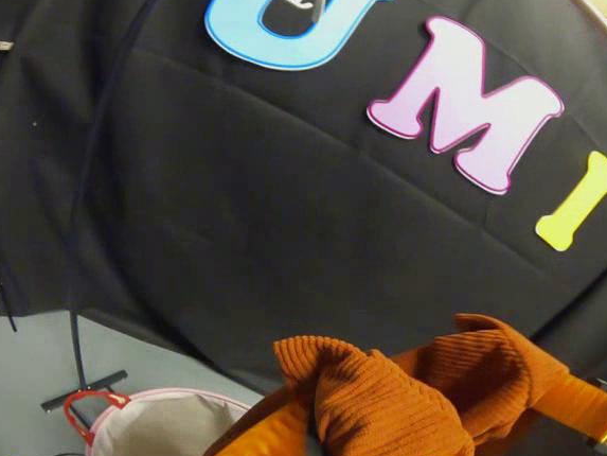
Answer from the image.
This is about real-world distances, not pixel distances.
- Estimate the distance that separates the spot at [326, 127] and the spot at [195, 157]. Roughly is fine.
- Approx. 11 in
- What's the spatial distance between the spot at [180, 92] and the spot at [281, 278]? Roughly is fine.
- Approx. 20 in
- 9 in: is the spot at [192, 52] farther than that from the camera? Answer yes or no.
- Yes
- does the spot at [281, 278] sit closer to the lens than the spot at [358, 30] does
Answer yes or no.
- No
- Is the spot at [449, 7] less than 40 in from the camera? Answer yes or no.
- Yes
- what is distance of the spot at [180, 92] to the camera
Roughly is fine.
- Approx. 24 in
